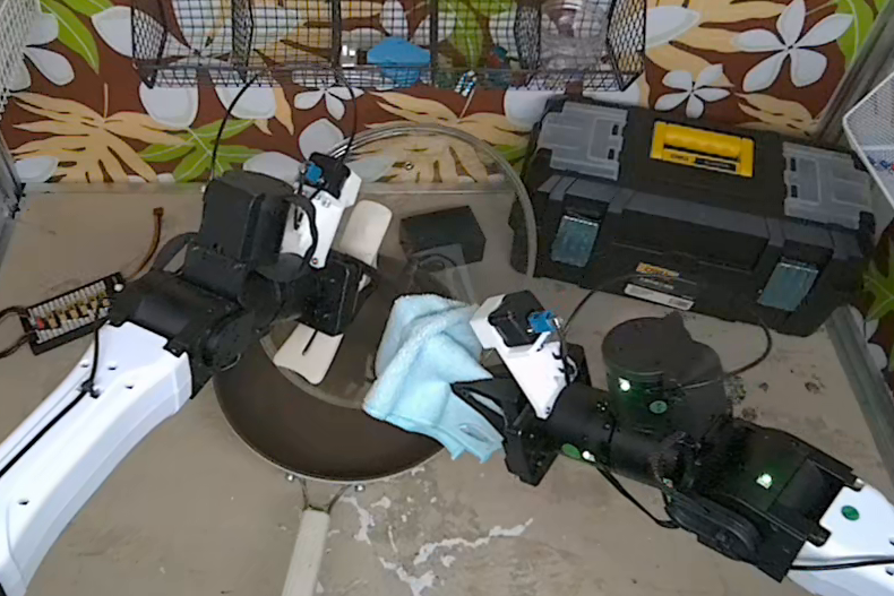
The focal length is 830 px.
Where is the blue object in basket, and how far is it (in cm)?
(402, 61), 96.6 cm
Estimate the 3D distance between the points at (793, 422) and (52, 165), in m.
1.07
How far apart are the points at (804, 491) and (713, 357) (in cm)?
9.8
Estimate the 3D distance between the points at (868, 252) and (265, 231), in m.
0.72
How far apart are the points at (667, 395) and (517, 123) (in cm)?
70.7
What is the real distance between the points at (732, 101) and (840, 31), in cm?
15.0
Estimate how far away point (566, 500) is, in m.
0.93
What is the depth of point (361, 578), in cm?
88.5
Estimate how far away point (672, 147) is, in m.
1.04
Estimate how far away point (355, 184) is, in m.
0.73
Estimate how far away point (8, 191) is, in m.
1.25
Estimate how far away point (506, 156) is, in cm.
119.7
